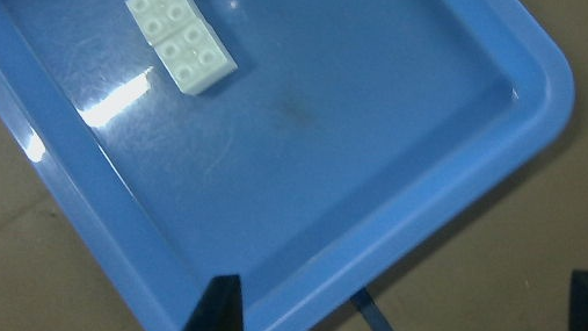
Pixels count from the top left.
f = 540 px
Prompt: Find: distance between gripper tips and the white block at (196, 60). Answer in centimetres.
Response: 19.9 centimeters

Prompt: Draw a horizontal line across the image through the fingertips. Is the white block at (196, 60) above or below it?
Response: above

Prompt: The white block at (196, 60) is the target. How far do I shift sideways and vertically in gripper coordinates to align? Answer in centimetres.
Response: 10.8 centimeters to the left, 5.8 centimeters up

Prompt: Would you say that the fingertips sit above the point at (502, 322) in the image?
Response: yes

